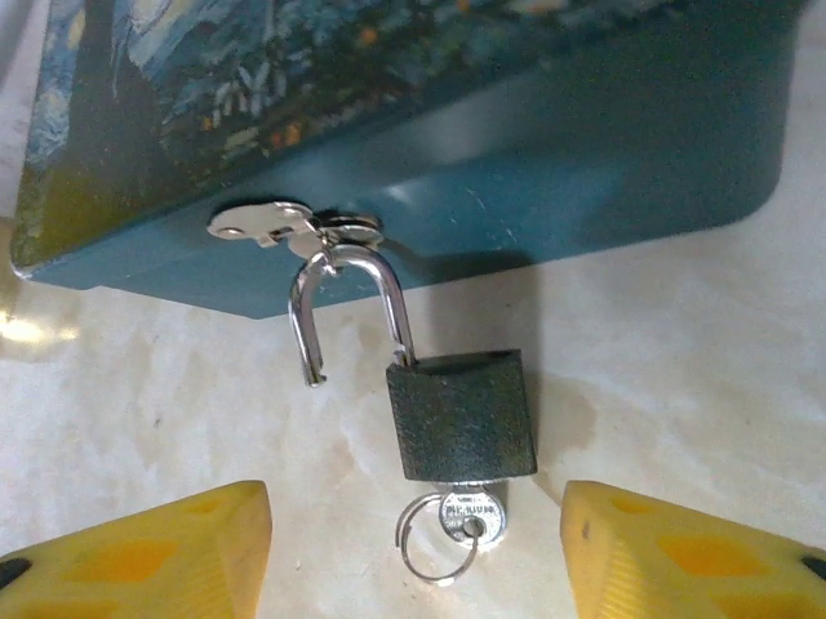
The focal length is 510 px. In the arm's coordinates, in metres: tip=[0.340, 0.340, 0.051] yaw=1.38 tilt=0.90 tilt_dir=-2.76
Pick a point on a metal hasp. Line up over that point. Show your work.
Metal hasp: at (337, 257)
Where the gripper would land: (504, 492)
Offset right in the image ≈ -0.015 m
Offset up in the image ≈ 0.050 m
Image right, in the arm's axes = (cos(yaw), sin(yaw)) = (cos(1.38), sin(1.38)) = (0.190, 0.982)
Image up, in the arm's axes = (-sin(yaw), cos(yaw)) = (-0.982, 0.190)
Move = offset right * image right + offset up * image up = -0.015 * (0.190, 0.982) + 0.050 * (-0.982, 0.190) = (-0.052, -0.005) m
Target = tip + move = (0.340, 0.340) + (-0.052, -0.005) = (0.288, 0.335) m
Distance to move = sqrt((-0.052)^2 + (-0.005)^2) = 0.052 m
Lined up to begin with (within 0.02 m)? 0.052 >= 0.02, so no
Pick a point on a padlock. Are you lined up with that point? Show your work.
Padlock: at (460, 405)
Where the gripper would land: (504, 492)
Offset right in the image ≈ 0.000 m
Offset up in the image ≈ 0.019 m
Image right, in the arm's axes = (cos(yaw), sin(yaw)) = (cos(1.38), sin(1.38)) = (0.190, 0.982)
Image up, in the arm's axes = (-sin(yaw), cos(yaw)) = (-0.982, 0.190)
Move = offset right * image right + offset up * image up = 0.000 * (0.190, 0.982) + 0.019 * (-0.982, 0.190) = (-0.019, 0.004) m
Target = tip + move = (0.340, 0.340) + (-0.019, 0.004) = (0.321, 0.344) m
Distance to move = sqrt((-0.019)^2 + 0.004^2) = 0.019 m
Lined up (within 0.02 m)? 0.019 < 0.02, so yes
